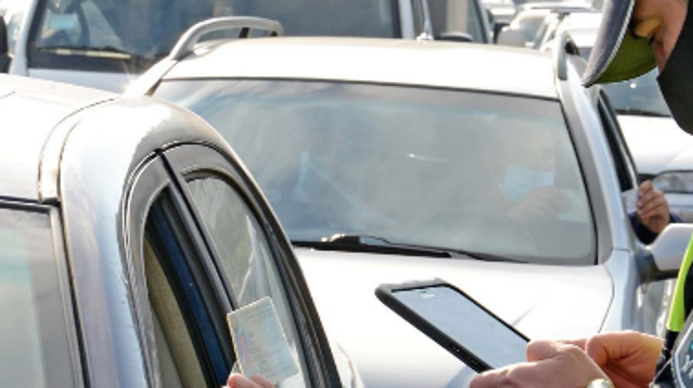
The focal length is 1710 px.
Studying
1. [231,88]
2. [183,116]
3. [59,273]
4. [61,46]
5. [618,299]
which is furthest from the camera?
[61,46]

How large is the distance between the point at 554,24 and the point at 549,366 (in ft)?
52.9

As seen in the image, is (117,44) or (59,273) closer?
(59,273)

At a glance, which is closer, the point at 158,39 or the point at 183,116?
the point at 183,116

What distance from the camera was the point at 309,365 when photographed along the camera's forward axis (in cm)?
295

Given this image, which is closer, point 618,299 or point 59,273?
point 59,273

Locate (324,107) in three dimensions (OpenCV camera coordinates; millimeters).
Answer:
(-72, -284, 5582)

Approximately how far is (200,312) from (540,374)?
0.46 m

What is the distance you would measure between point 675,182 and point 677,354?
9399 millimetres

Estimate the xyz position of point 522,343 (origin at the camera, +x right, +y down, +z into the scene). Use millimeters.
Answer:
(278, 236, 2710)

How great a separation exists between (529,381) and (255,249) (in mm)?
743

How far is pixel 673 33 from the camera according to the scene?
2.14 m

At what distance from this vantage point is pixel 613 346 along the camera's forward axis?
2494 millimetres

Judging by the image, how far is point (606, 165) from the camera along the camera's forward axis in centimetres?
544

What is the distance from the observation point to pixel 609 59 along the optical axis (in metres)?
2.26

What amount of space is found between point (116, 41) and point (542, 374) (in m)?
6.64

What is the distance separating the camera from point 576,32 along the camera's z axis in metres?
16.1

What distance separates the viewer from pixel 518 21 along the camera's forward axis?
85.2 ft

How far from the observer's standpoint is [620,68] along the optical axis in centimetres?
234

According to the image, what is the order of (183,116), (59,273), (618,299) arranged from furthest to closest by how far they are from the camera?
1. (618,299)
2. (183,116)
3. (59,273)

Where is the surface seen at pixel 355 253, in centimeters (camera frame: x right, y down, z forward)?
(3, 18, 506)

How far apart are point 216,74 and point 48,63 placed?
2.97 metres

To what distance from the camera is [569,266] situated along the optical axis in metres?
5.09
